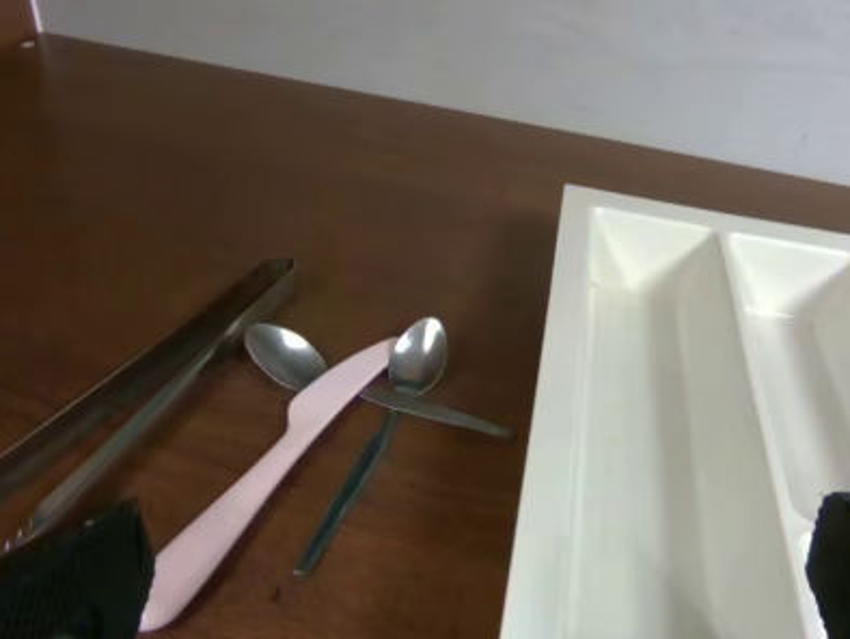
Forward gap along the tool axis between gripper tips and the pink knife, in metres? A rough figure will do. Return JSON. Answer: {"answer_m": 0.11}
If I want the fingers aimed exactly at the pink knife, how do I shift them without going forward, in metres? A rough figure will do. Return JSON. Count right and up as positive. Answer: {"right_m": -0.11, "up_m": -0.13}
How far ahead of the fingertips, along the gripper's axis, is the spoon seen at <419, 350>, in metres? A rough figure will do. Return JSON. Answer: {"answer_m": 0.21}
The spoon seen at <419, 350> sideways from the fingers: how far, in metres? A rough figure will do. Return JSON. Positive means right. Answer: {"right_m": -0.03}
